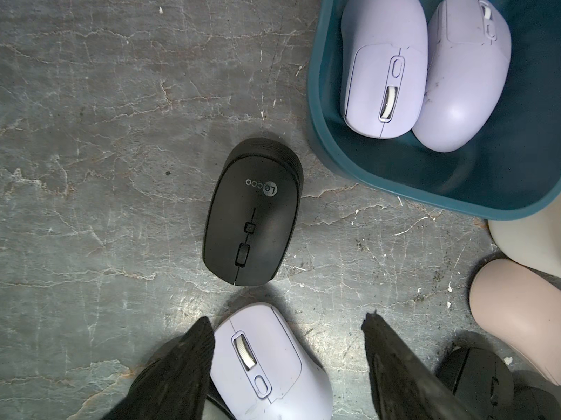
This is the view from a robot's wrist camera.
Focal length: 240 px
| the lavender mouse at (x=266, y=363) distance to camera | 0.150m |
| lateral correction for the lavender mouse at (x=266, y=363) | Left |
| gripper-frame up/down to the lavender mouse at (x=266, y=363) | Down 0.067m |
